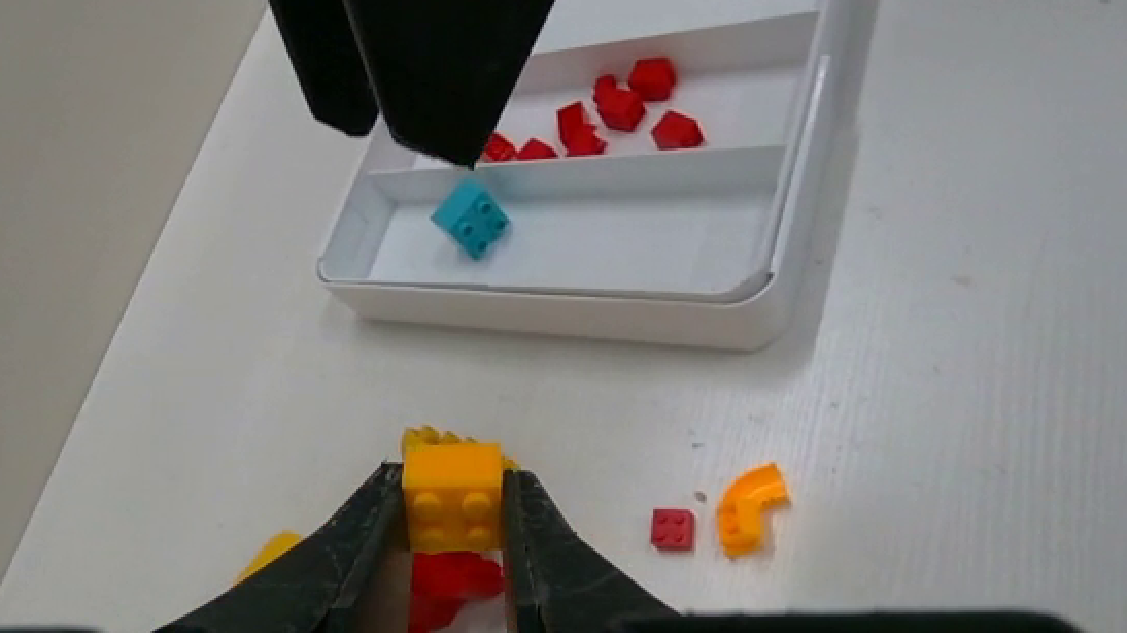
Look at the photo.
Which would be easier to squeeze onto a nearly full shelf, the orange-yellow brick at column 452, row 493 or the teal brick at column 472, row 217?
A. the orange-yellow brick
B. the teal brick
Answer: A. the orange-yellow brick
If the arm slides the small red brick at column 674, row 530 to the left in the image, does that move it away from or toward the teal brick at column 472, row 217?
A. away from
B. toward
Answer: B. toward
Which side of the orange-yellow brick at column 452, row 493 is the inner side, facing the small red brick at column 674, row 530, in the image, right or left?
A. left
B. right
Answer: B. right
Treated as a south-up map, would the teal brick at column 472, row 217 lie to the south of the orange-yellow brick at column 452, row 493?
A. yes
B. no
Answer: A. yes
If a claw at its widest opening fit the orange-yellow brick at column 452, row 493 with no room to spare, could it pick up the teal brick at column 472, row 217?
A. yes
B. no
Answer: B. no
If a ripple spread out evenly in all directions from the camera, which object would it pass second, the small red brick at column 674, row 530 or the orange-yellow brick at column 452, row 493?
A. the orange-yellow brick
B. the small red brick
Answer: B. the small red brick
